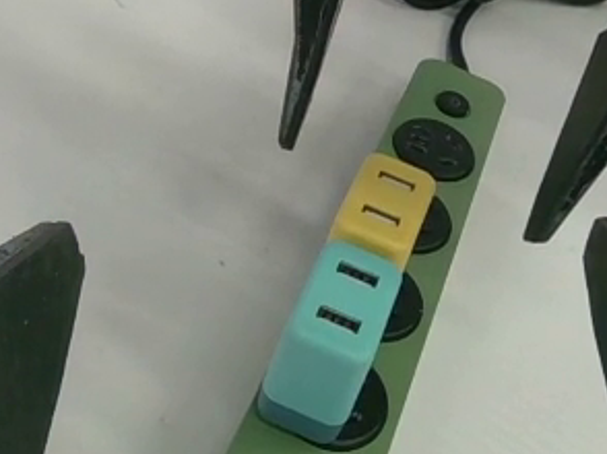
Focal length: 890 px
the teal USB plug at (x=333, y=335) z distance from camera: 24.2 cm.
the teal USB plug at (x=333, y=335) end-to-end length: 5.7 cm.
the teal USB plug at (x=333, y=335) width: 2.5 cm.
